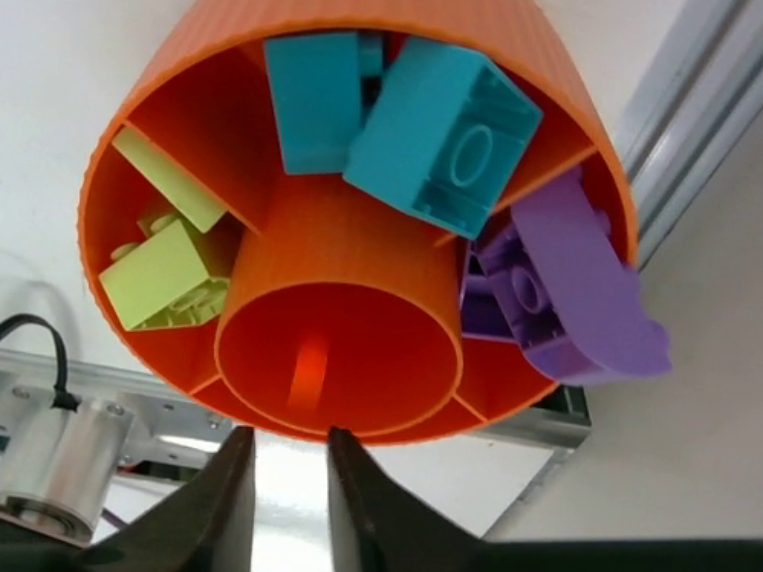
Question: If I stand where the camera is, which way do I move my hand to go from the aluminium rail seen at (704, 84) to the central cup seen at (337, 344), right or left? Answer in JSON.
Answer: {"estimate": "left"}

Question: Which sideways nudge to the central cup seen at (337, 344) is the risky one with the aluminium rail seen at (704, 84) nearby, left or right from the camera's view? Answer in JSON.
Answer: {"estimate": "right"}

